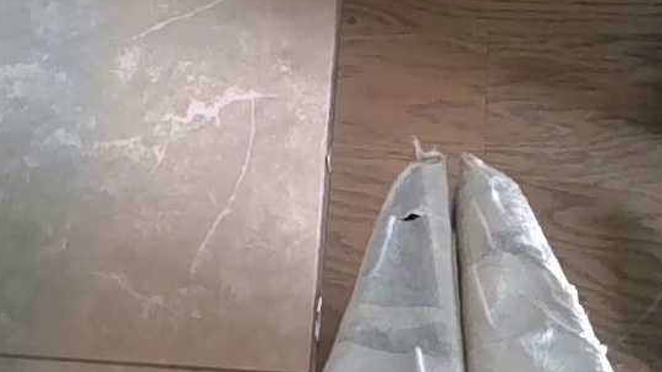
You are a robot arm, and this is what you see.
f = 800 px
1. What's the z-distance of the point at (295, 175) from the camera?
around 669 millimetres
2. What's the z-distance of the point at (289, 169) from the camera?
around 671 millimetres
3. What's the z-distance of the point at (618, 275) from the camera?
around 637 millimetres
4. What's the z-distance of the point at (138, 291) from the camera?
around 651 millimetres
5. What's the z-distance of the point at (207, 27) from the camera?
around 704 millimetres
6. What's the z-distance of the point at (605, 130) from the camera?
around 665 millimetres
